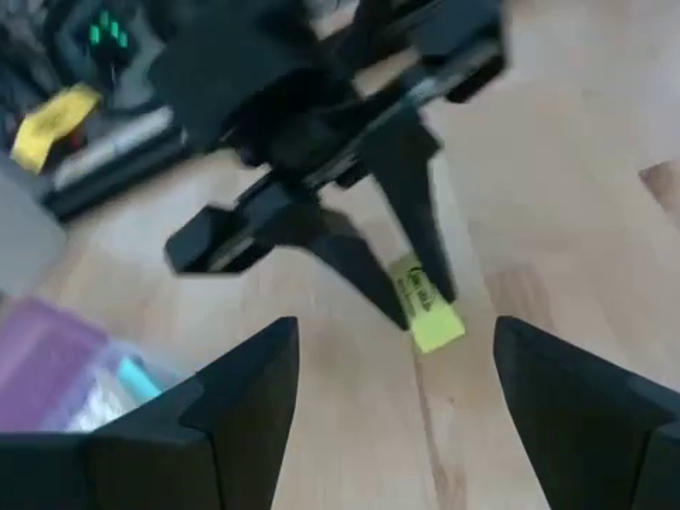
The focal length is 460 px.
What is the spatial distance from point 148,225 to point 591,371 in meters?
0.473

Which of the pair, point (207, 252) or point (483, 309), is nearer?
point (207, 252)

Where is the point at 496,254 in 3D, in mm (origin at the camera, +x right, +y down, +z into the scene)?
(88, 0, 255)

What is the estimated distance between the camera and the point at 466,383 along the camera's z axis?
0.220 meters

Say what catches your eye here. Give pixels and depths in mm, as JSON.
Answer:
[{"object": "eraser", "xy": [424, 303], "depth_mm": 203}]

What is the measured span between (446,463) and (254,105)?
0.171m

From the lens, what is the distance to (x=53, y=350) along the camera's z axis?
1.255ft

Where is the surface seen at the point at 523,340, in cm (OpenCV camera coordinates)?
(3.7, 1.7, 9.0)

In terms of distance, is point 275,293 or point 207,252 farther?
point 275,293

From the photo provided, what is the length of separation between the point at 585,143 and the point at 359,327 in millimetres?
177

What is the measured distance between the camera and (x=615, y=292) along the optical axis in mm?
211

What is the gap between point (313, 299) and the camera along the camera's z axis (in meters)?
0.303

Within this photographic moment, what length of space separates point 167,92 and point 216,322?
0.207 metres

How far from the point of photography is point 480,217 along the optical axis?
0.909 feet

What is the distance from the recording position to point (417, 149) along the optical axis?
0.199 m

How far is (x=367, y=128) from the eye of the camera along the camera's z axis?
7.88 inches

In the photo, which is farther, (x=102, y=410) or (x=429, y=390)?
(x=102, y=410)

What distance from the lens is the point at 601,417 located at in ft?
0.215
